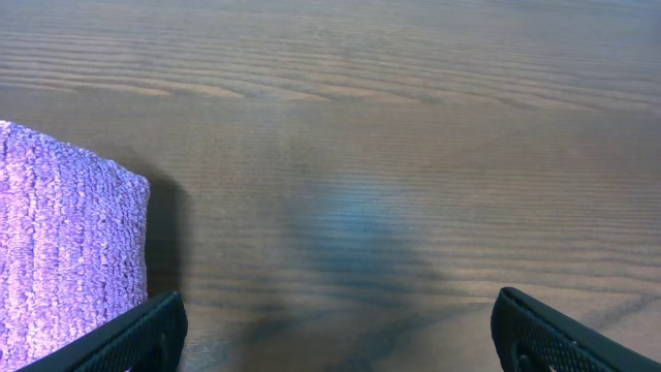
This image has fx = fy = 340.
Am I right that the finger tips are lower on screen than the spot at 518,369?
No.

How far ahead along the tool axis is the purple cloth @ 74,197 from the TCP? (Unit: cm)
Estimated 5.2cm.

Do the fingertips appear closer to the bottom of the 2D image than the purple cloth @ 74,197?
Yes.

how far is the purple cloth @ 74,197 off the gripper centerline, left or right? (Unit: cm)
It comes to 10.7cm left.

